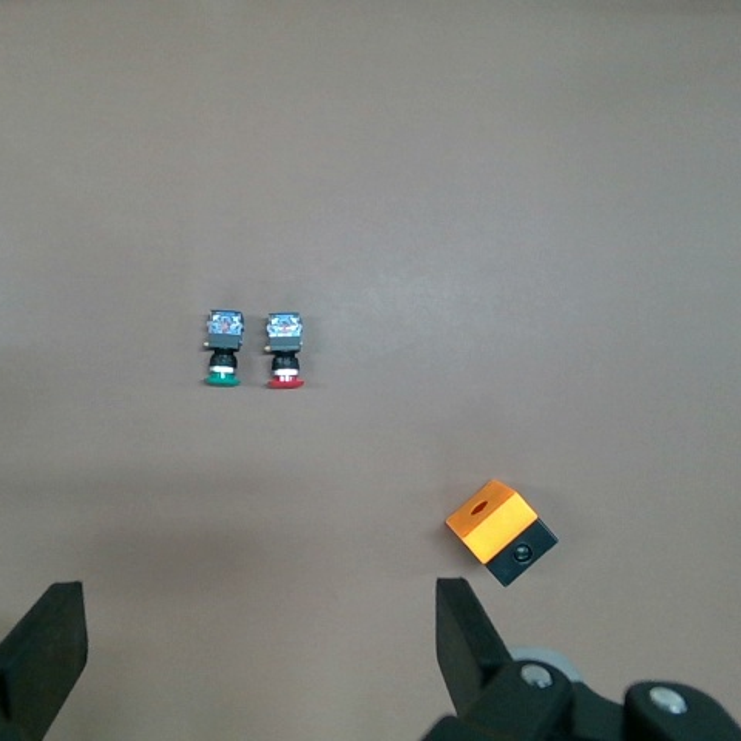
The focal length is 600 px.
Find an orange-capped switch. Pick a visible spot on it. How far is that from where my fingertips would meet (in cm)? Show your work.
Where the fingertips would meet: pixel (260, 590), depth ≈ 16.4 cm
Orange-capped switch: pixel (500, 528), depth ≈ 58.4 cm
Ahead = object depth − fingertip depth = 58.4 − 16.4 = 42.0 cm
Right of the fingertips ≈ 20.7 cm
Down from the fingertips ≈ 9.3 cm
Total distance = √(ahead² + right² + down²) = √(42.0² + 20.7² + 9.3²) = 47.7 cm
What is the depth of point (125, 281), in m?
0.655
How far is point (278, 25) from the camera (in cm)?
64.9
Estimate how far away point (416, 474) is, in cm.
65.6
